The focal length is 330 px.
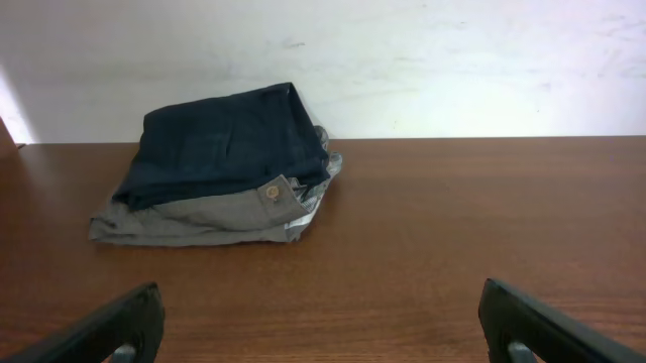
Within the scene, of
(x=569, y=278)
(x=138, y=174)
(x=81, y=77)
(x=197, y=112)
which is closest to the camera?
(x=569, y=278)

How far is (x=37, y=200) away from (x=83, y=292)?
0.766 ft

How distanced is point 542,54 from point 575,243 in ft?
1.15

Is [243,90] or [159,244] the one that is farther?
[243,90]

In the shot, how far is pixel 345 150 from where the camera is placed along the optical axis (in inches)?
22.64

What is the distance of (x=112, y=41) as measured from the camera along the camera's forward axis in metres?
0.53

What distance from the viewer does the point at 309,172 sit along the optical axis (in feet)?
1.31

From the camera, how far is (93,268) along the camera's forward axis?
33.7cm

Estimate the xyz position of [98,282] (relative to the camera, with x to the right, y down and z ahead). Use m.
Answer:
(-0.222, 0.099, 0.319)

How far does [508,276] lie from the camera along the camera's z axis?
0.32m

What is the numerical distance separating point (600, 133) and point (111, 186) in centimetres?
86.3

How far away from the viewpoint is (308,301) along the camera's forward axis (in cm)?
29.9

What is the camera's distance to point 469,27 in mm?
527

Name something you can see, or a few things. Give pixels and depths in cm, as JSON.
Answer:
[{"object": "white wall", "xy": [464, 61], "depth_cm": 55.3}]

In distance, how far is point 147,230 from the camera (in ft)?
1.18

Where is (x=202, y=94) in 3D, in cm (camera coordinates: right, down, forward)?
(-21.5, -15.5, 57.6)

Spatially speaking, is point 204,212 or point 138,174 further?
point 138,174

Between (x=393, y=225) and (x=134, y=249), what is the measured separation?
296mm
